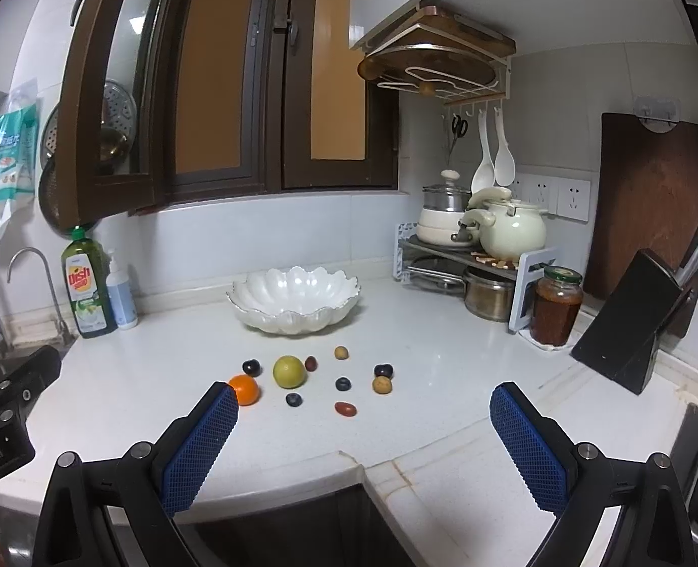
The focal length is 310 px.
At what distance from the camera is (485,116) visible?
612 millimetres

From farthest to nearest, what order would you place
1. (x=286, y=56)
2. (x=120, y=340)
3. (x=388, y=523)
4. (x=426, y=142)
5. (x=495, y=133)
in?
(x=426, y=142)
(x=286, y=56)
(x=495, y=133)
(x=120, y=340)
(x=388, y=523)

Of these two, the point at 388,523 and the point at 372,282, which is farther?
the point at 372,282

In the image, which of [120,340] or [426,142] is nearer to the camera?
[120,340]

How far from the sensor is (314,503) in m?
0.285

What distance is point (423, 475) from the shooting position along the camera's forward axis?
0.283 metres

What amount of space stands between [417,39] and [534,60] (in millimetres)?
324

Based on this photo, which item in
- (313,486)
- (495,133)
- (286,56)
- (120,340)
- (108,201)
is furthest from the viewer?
(286,56)

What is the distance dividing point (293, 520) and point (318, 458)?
3.47 inches

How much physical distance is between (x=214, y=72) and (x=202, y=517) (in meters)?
1.009

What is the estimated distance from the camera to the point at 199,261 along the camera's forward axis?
718 mm

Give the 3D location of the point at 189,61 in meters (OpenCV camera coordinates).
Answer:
(-0.478, -0.653, 0.651)

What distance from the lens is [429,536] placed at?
0.684 feet

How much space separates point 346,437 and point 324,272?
1.572 ft

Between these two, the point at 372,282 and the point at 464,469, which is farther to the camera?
the point at 372,282

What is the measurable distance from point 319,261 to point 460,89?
58.0 cm

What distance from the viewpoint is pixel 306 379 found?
45.9 centimetres

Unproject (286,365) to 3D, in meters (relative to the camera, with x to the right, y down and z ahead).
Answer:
(-0.090, 0.118, 0.430)

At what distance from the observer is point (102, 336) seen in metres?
0.554

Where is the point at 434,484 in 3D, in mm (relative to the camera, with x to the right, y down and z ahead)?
(88, 211, 269)

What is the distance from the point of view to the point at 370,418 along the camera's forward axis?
375 millimetres

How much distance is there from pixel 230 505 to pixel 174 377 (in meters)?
0.266

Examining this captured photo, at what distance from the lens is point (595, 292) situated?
0.505 meters
